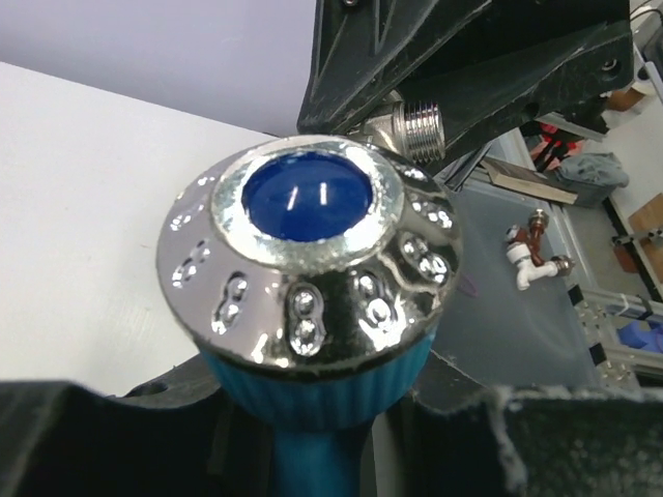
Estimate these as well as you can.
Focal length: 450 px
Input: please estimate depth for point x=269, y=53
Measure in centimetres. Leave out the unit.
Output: 75.5
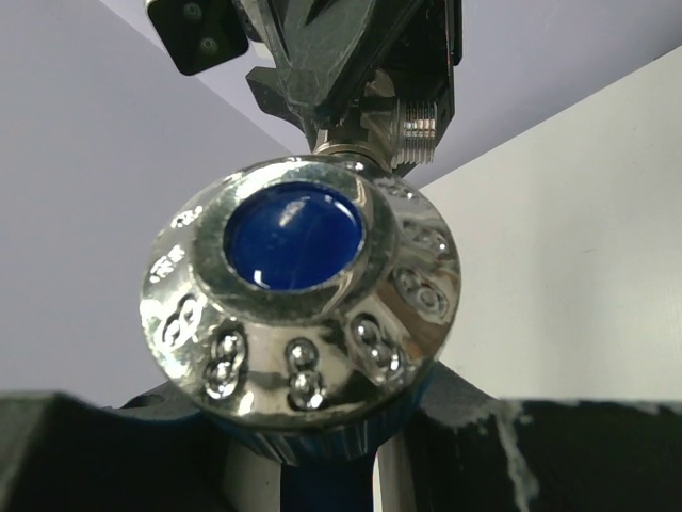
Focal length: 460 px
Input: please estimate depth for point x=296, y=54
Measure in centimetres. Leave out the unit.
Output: 11.6
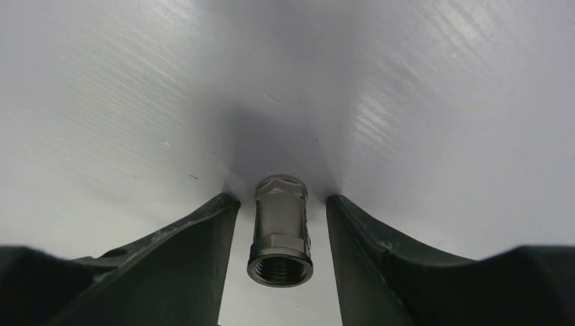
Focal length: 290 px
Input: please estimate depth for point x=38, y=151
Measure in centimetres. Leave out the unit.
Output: 13.3
